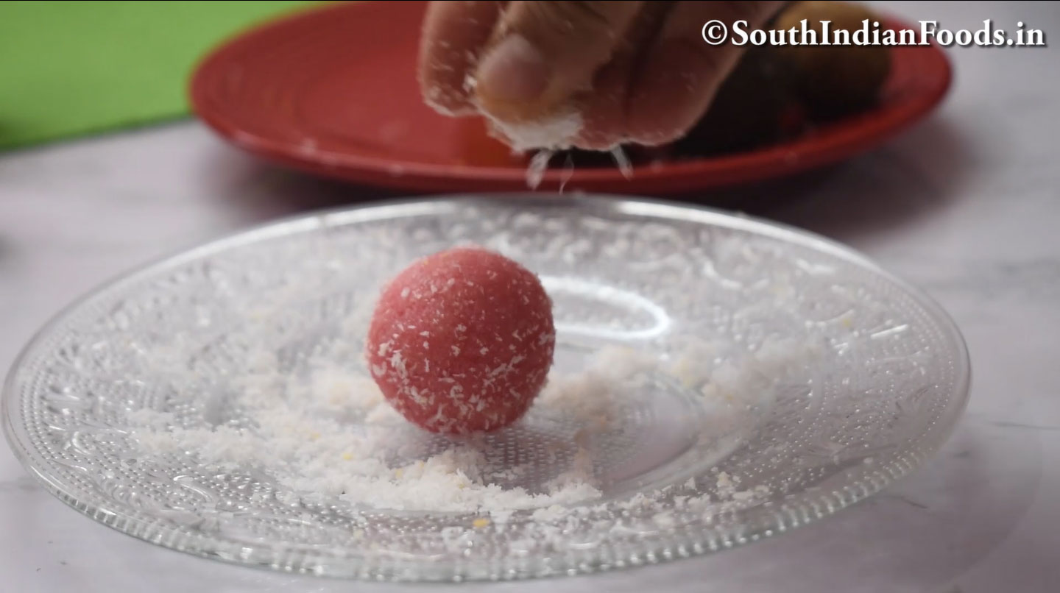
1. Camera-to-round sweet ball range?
about 12.4 in
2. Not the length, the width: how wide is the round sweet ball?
about 1.4 in
